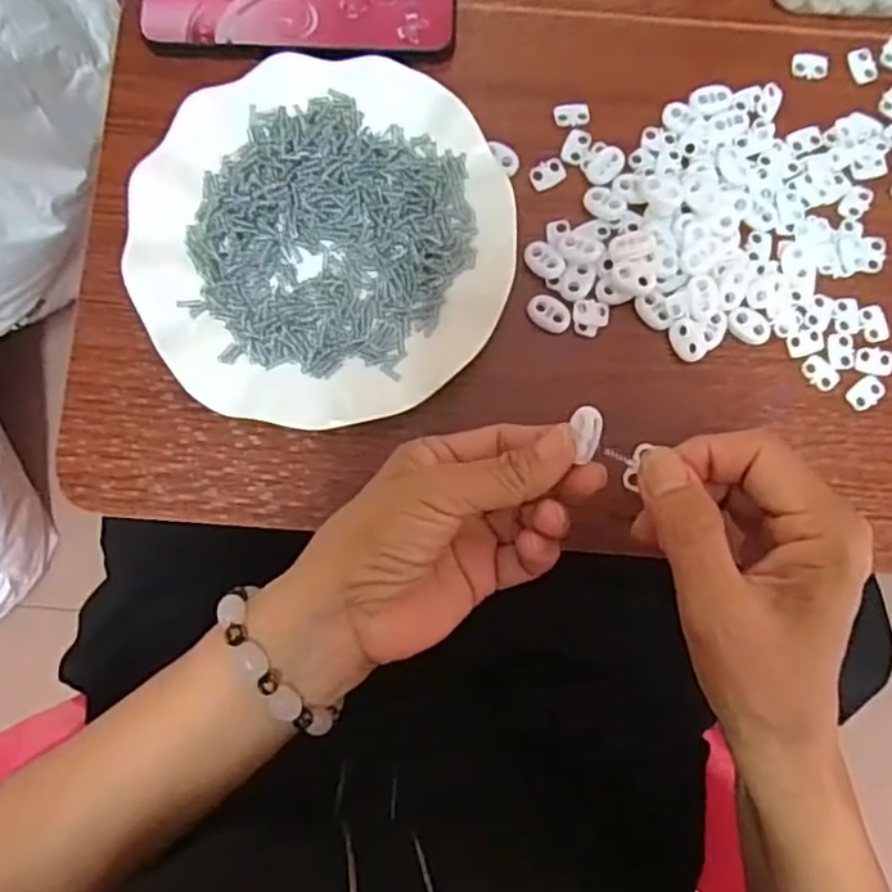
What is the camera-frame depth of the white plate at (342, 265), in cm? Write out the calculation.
Opposite edges: (124, 240), (516, 240)
Actual size parallel to the image plane ≈ 19.5 cm
Size in pixels = 516 - 124 = 392 px
Focal length ≈ 730 px
Distance = focal length · actual size / size in pixels = 730 · 19.5 / 392 = 36.3 cm
